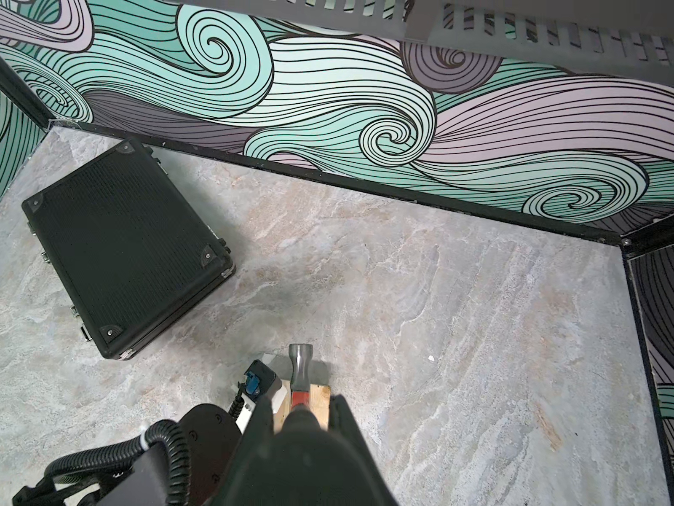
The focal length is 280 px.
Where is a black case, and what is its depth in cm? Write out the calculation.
Position in the image: (139, 259)
Opposite edges: (65, 176), (178, 317)
Span in the image = sqrt((178 - 65)^2 + (317 - 176)^2) = 181 px
Real span ≈ 30.0 cm
Depth = focal length * real span / span in the image = 280 * 30.0 / 181 = 46.4 cm
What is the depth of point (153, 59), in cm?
45.8
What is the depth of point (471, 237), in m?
0.512
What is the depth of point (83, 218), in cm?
44.8
